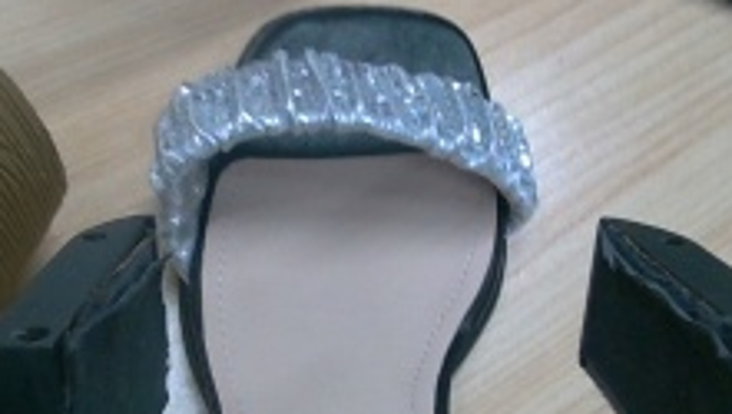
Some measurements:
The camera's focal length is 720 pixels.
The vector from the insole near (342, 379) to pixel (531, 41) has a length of 6 in.
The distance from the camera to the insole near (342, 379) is 6 in.
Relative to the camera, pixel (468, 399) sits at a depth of 7 in.
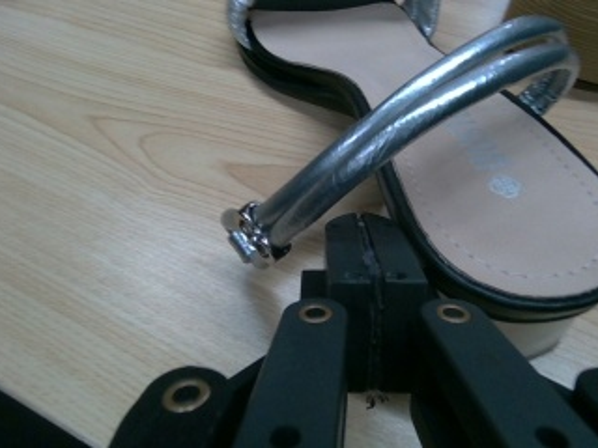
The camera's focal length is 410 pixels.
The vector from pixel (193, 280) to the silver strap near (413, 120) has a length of 4 in.
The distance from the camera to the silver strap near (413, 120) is 3 in.
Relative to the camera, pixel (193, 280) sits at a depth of 5 in.
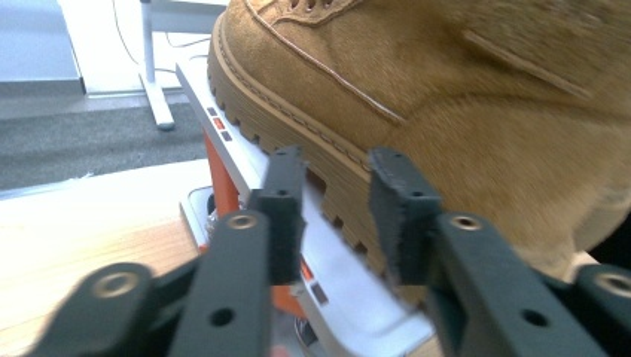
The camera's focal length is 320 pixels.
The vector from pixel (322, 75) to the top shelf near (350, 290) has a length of 4 in.
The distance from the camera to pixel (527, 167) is 5 in.
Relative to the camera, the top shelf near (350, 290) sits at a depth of 6 in.
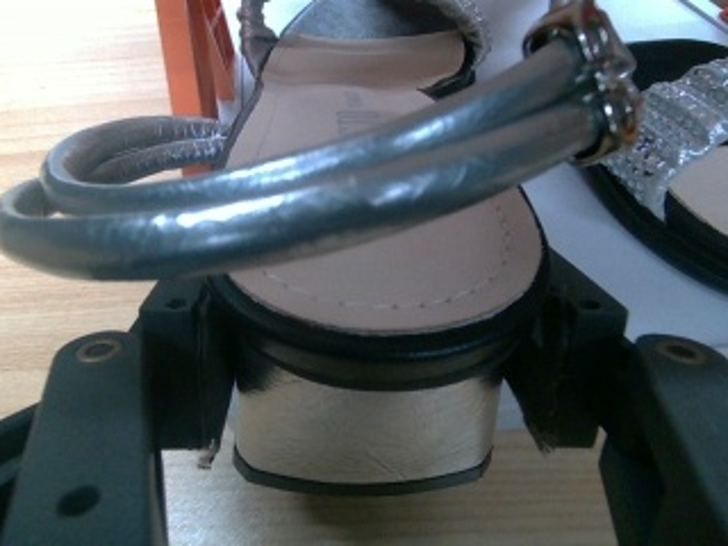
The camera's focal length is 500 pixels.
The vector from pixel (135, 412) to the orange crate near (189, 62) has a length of 3 in.
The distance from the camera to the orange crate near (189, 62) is 4 in.
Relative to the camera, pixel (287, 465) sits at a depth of 3 in.
